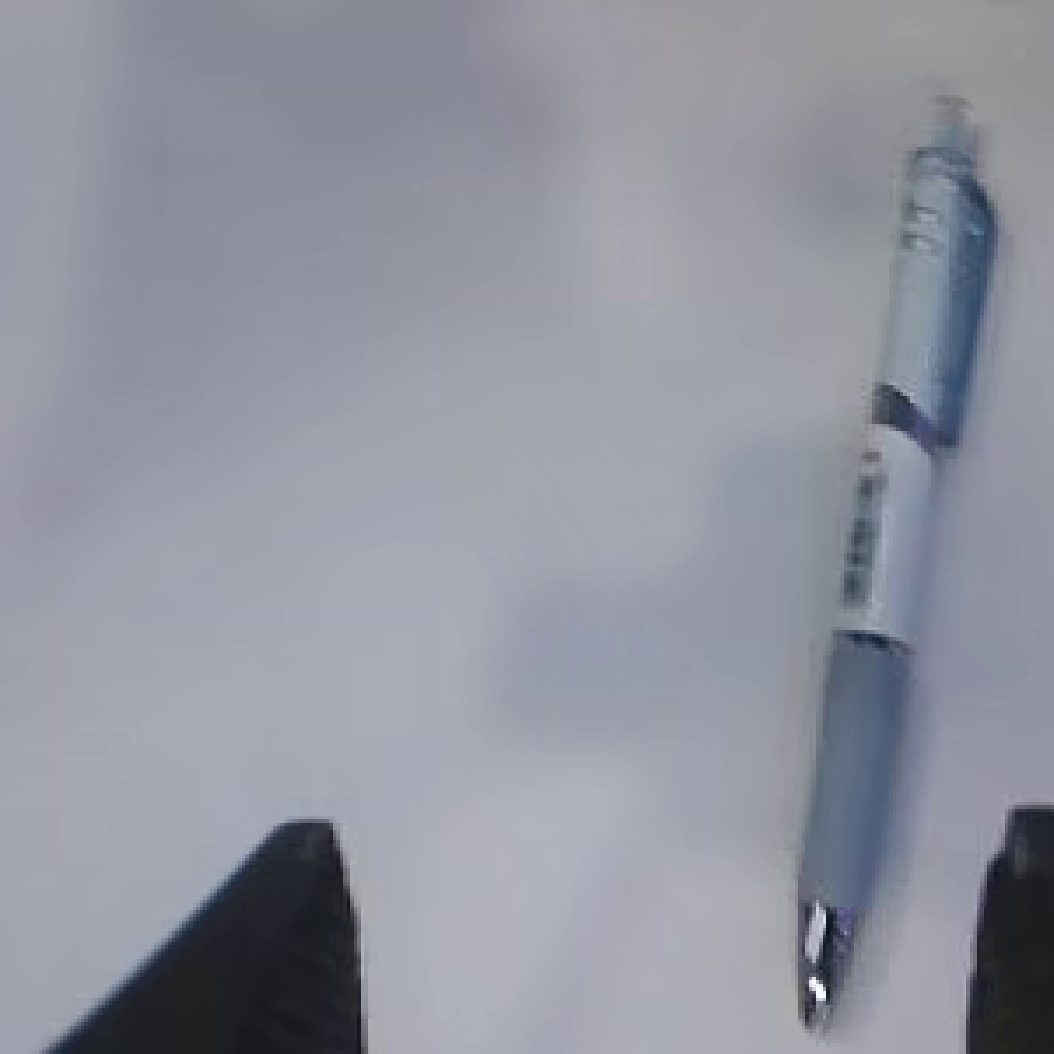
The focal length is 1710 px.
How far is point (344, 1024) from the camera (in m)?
0.11
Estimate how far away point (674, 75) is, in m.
0.31
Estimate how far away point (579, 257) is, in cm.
29.9
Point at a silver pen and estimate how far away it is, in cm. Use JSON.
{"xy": [940, 274], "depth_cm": 28.1}
